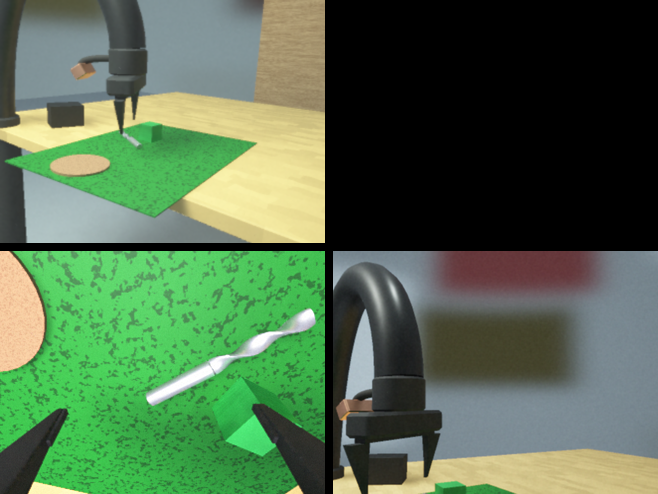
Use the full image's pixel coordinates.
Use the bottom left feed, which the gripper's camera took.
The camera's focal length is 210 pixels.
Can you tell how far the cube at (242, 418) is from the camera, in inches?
5.9 in.
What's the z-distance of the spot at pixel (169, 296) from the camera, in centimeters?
13.4 cm.
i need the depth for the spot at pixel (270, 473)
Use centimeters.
24.4 cm.
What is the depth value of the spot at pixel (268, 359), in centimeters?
16.4 cm.
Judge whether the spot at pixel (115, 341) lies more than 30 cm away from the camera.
Nope.
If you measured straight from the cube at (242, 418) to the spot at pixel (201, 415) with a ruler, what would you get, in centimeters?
4.6 cm.
